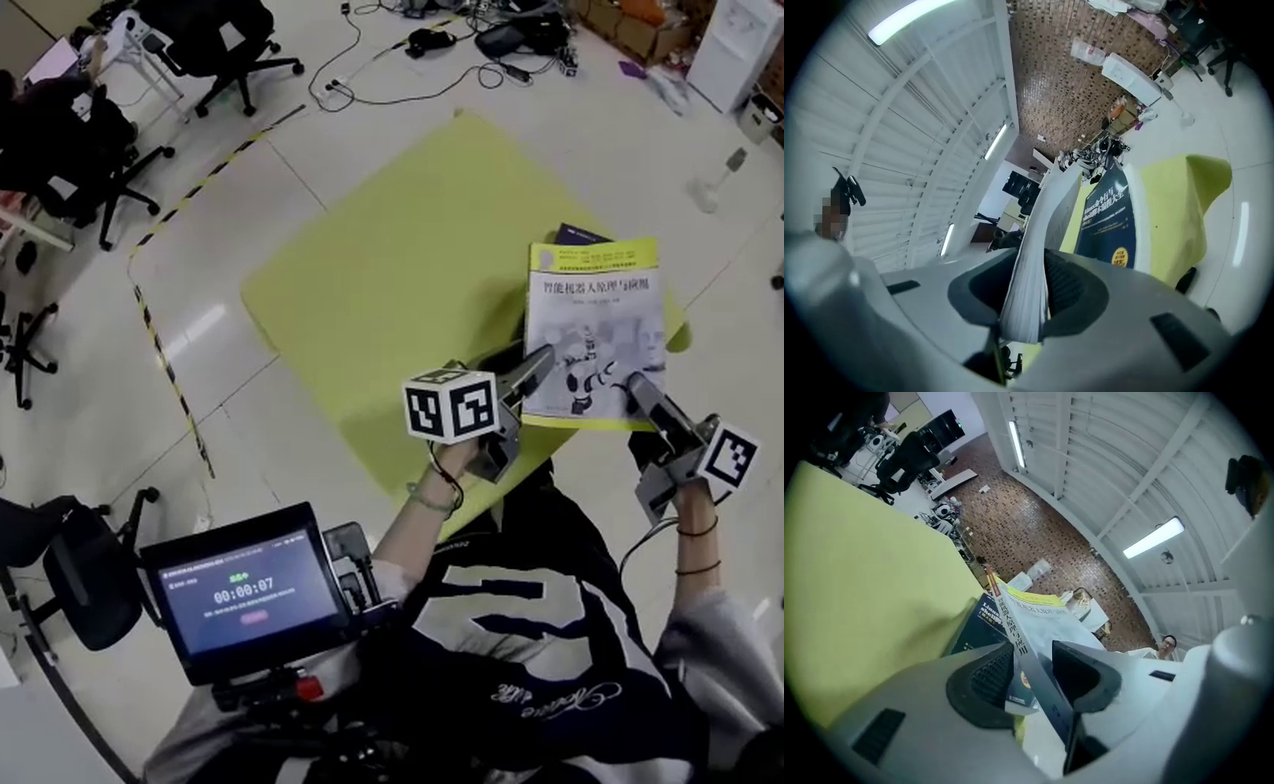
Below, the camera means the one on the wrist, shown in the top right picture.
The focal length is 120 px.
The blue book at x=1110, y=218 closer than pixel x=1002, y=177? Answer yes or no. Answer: Yes
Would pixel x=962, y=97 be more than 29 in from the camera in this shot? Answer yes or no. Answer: Yes
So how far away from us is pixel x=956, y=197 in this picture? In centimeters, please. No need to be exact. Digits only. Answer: 333
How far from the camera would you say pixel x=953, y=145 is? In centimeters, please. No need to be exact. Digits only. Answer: 205
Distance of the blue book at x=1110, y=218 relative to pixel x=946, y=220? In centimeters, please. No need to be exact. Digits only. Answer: 425
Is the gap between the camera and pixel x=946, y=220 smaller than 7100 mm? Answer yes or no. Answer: Yes
